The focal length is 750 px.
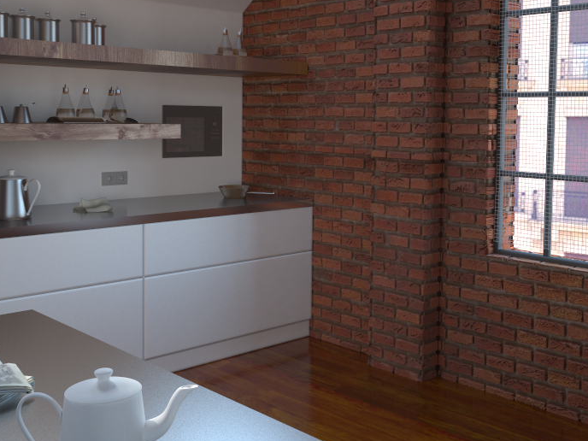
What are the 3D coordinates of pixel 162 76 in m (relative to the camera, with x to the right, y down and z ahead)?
(-0.81, -0.90, 4.69)

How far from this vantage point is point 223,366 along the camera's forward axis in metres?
4.25

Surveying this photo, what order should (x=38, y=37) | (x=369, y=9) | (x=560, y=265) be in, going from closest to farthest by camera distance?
(x=560, y=265) → (x=38, y=37) → (x=369, y=9)

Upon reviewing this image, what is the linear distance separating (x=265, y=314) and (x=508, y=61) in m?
2.03

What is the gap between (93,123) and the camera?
384 centimetres

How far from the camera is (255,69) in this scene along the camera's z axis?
4.33 m

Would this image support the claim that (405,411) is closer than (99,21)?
Yes

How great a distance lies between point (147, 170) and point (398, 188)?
5.36ft

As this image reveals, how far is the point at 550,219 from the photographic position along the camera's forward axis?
3.56 m

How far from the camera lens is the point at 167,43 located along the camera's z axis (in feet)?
15.4

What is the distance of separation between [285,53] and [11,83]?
1625 millimetres

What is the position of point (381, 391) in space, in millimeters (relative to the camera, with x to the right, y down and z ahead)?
(445, 857, 3856)

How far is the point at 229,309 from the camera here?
4336mm

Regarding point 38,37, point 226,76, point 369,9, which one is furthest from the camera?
point 226,76

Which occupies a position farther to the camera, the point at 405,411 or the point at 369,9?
the point at 369,9

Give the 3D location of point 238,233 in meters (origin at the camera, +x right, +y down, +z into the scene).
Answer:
(-0.31, 0.07, 4.32)

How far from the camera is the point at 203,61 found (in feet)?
13.4

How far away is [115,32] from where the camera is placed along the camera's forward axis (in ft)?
14.6

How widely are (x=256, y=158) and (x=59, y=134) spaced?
1672 millimetres

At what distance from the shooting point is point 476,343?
3840 mm

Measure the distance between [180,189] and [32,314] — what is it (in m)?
3.05

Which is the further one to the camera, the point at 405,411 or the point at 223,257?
the point at 223,257

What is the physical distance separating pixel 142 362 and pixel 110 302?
2422mm
